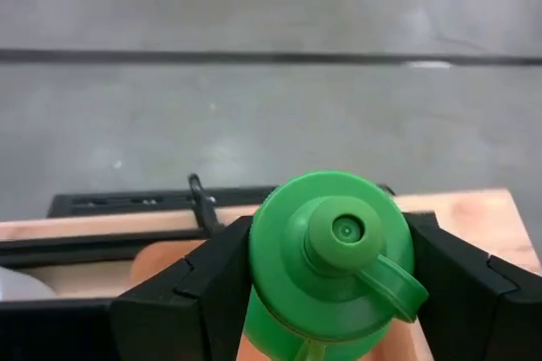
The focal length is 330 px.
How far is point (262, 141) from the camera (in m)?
1.36
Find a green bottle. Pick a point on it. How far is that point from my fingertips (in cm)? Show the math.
Where the fingertips would meet: at (334, 233), depth ~ 10.9 cm
Green bottle: at (331, 248), depth ~ 7.6 cm
Forward = object depth - fingertip depth = 7.6 - 10.9 = -3.3 cm
Right of the fingertips ~ -0.4 cm
Down from the fingertips ~ -0.2 cm
Distance = sqrt(forward**2 + right**2 + down**2) = sqrt((-3.3)**2 + (-0.4)**2 + (-0.2)**2) = 3.3 cm
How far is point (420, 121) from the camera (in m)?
1.51
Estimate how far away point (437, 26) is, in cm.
185.0
